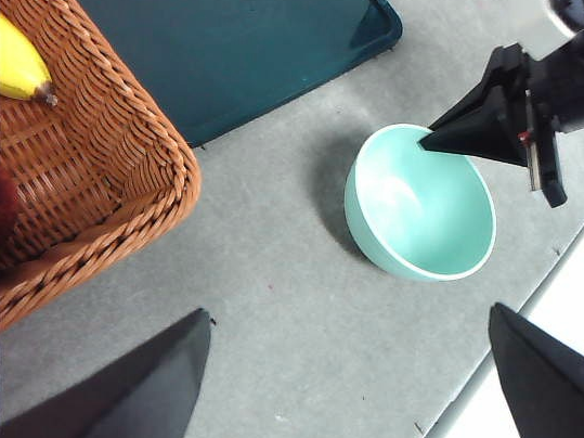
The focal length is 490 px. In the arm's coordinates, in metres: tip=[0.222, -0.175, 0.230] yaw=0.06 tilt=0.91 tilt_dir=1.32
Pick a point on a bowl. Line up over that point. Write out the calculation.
Bowl: pixel (419, 207)
Spot straight below the gripper: (226, 406)
Offset right in the picture ~ 0.140 m
Offset up in the picture ~ 0.156 m
Picture right, in the arm's axes = (cos(yaw), sin(yaw)) = (cos(0.06), sin(0.06)) = (0.998, 0.060)
Picture up, in the arm's axes = (-sin(yaw), cos(yaw)) = (-0.060, 0.998)
Move = offset right * picture right + offset up * picture up = 0.140 * (0.998, 0.060) + 0.156 * (-0.060, 0.998) = (0.130, 0.164) m
New position = tip + move = (0.222, -0.175) + (0.130, 0.164) = (0.352, -0.011) m
Length of the move = sqrt(0.130**2 + 0.164**2) = 0.209 m
Lined up already (within 0.02 m)? 0.209 >= 0.02, so no
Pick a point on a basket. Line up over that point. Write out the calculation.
Basket: pixel (105, 157)
Spot straight below the gripper: (226, 406)
Offset right in the picture ~ -0.093 m
Offset up in the picture ~ 0.135 m
Picture right, in the arm's axes = (cos(yaw), sin(yaw)) = (cos(0.06), sin(0.06)) = (0.998, 0.060)
Picture up, in the arm's axes = (-sin(yaw), cos(yaw)) = (-0.060, 0.998)
Move = offset right * picture right + offset up * picture up = -0.093 * (0.998, 0.060) + 0.135 * (-0.060, 0.998) = (-0.101, 0.129) m
New position = tip + move = (0.222, -0.175) + (-0.101, 0.129) = (0.121, -0.046) m
Length of the move = sqrt((-0.101)**2 + 0.129**2) = 0.164 m
Lined up already (within 0.02 m)? 0.164 >= 0.02, so no
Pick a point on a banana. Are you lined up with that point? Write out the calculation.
Banana: pixel (20, 60)
Spot straight below the gripper: (226, 406)
Offset right in the picture ~ -0.140 m
Offset up in the picture ~ 0.166 m
Picture right, in the arm's axes = (cos(yaw), sin(yaw)) = (cos(0.06), sin(0.06)) = (0.998, 0.060)
Picture up, in the arm's axes = (-sin(yaw), cos(yaw)) = (-0.060, 0.998)
Move = offset right * picture right + offset up * picture up = -0.140 * (0.998, 0.060) + 0.166 * (-0.060, 0.998) = (-0.150, 0.157) m
New position = tip + move = (0.222, -0.175) + (-0.150, 0.157) = (0.072, -0.018) m
Length of the move = sqrt((-0.150)**2 + 0.157**2) = 0.217 m
Lined up (within 0.02 m)? 0.217 >= 0.02, so no
